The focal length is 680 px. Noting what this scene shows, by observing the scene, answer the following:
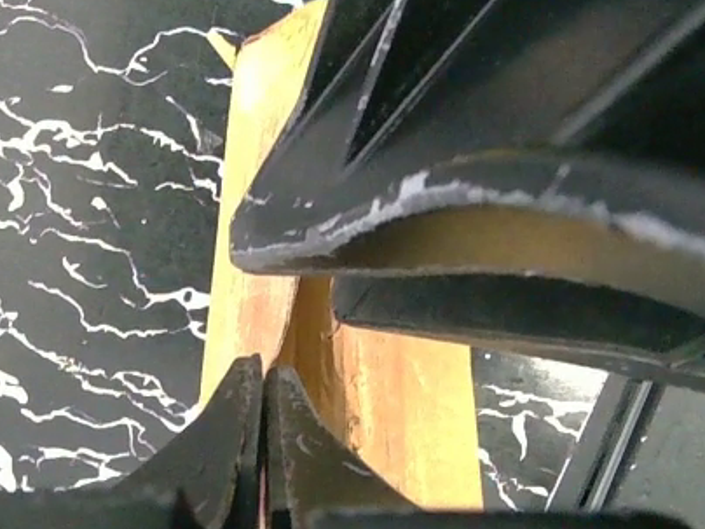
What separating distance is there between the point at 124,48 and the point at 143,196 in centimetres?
7.2

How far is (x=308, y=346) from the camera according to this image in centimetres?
17.0

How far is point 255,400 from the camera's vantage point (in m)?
0.11

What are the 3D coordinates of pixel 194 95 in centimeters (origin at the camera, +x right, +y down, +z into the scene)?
(-7.6, -8.1, 32.0)

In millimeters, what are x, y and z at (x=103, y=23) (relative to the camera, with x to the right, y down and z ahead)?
(-120, -117, 319)

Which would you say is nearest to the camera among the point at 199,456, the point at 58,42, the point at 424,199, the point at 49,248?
the point at 424,199

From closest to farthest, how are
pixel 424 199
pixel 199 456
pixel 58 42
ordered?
pixel 424 199, pixel 199 456, pixel 58 42

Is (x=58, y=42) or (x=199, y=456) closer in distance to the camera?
(x=199, y=456)

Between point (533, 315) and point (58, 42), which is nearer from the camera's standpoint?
point (533, 315)

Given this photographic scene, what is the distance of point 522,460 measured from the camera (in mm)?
333

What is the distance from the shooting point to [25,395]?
1.191ft

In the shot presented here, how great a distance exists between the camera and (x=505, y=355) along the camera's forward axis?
12.76 inches

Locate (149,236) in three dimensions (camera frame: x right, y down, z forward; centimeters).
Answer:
(-10.3, -1.4, 33.6)

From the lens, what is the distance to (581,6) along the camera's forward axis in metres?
0.07

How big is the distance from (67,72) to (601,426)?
307 millimetres

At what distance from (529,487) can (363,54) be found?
0.933ft

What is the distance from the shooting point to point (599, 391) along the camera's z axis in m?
0.32

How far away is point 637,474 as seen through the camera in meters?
0.33

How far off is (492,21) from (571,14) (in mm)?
12

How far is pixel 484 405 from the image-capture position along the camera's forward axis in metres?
0.33

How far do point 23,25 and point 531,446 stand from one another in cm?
32.2

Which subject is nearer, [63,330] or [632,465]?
[632,465]

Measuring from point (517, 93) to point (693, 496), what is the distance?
31.4 centimetres
